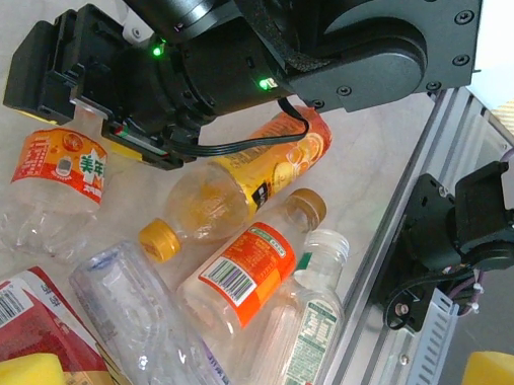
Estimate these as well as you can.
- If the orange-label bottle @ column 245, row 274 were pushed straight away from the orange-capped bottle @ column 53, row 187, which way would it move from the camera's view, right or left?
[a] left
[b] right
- [b]
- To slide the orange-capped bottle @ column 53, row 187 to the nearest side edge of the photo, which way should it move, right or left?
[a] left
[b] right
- [a]
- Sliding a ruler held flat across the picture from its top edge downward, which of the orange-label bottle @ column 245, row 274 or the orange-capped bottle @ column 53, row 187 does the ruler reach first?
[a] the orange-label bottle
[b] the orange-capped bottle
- [b]
